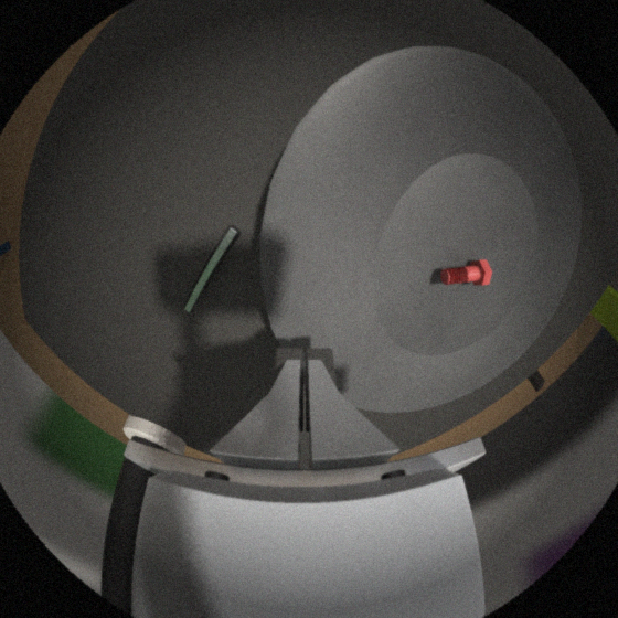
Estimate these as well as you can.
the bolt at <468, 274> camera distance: 8.5 centimeters
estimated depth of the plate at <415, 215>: 7.9 centimeters
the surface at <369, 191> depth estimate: 7.0 centimeters
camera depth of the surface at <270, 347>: 12.2 centimeters
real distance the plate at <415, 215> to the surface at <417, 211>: 0.2 centimeters
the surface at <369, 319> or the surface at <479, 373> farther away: the surface at <479, 373>
